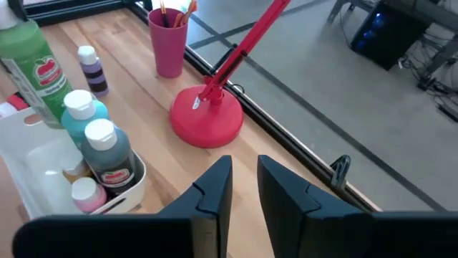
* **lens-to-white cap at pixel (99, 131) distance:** 9 inches
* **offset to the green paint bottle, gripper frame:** Left: 8 inches; up: 1 inch; forward: 6 inches
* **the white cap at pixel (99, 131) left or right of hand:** Left
